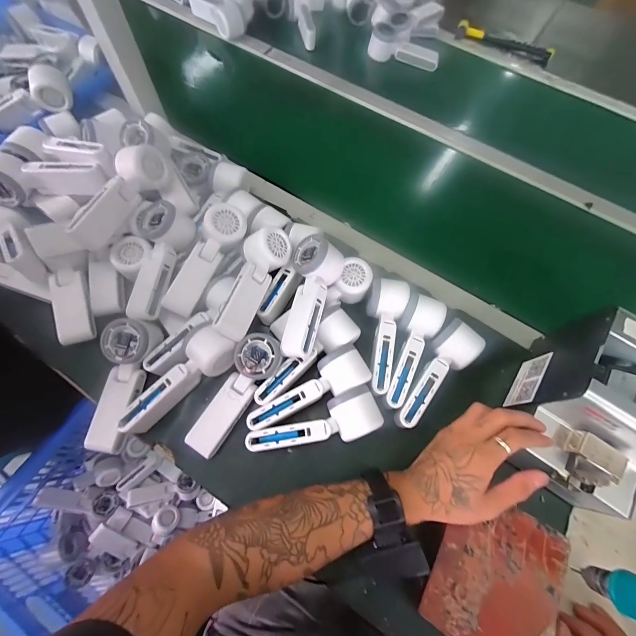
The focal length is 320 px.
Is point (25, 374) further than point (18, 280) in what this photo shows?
Yes

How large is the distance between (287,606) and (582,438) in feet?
1.486

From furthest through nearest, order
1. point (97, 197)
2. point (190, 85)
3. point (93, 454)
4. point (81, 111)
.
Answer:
point (190, 85), point (93, 454), point (81, 111), point (97, 197)

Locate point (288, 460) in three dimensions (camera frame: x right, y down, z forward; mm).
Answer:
(-38, 182, 403)

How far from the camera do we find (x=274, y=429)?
0.382 metres

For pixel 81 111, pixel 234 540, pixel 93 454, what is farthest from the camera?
pixel 93 454

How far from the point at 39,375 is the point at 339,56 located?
1.100 metres

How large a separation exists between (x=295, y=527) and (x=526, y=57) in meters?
1.091

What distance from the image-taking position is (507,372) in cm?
45.5

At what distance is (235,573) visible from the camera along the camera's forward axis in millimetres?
298

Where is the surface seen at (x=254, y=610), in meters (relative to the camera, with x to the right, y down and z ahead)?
(-0.093, 0.424, 0.457)

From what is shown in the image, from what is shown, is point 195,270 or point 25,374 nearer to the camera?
point 195,270

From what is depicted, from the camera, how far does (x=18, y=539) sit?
0.702m

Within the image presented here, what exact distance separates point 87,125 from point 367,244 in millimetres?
478

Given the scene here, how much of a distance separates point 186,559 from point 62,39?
0.889 m

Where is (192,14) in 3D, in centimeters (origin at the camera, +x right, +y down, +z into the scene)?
(-30.0, -72.5, 75.4)

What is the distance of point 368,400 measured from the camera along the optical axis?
391 mm

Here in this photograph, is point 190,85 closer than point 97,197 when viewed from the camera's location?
No

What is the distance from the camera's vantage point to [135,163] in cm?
42.7

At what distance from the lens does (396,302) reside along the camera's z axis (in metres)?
0.449

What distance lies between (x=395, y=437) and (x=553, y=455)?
0.173m

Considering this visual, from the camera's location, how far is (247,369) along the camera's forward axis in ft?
1.308

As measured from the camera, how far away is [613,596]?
276 millimetres
